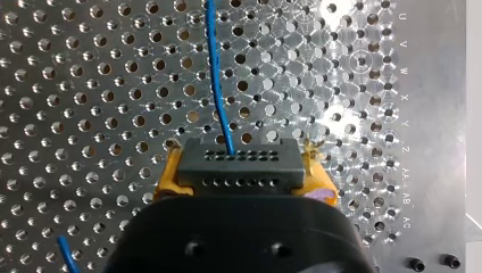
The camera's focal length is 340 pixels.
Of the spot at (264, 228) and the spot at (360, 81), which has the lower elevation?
The spot at (360, 81)
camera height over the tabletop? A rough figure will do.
Approx. 26 cm
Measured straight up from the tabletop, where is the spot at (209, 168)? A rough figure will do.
Approx. 15 cm
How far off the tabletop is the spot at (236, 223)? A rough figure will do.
Approx. 18 cm
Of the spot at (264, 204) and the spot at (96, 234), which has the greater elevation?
The spot at (264, 204)
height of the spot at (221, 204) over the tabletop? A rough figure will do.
Approx. 18 cm
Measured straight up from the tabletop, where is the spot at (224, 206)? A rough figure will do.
Approx. 18 cm
